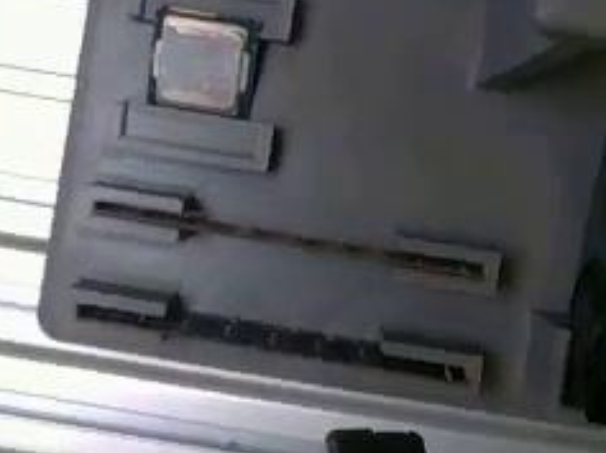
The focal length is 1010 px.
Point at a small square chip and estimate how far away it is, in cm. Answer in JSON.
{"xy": [203, 72], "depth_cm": 35.7}
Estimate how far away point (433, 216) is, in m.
0.36
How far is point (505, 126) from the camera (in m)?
0.36
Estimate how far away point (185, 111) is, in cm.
35.9
